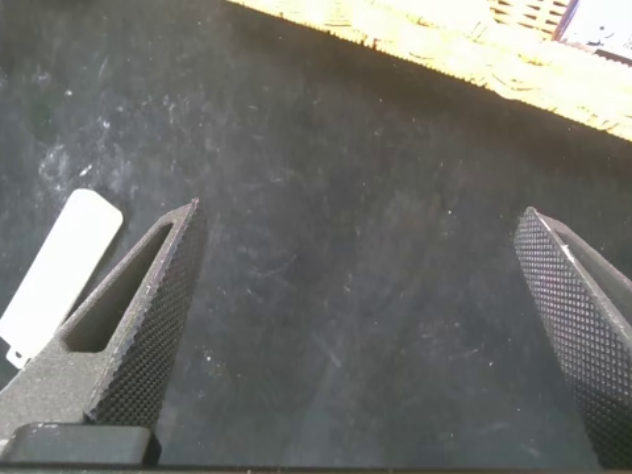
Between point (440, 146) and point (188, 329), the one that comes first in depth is point (440, 146).
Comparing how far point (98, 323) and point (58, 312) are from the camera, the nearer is point (98, 323).
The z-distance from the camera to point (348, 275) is 0.264 metres.
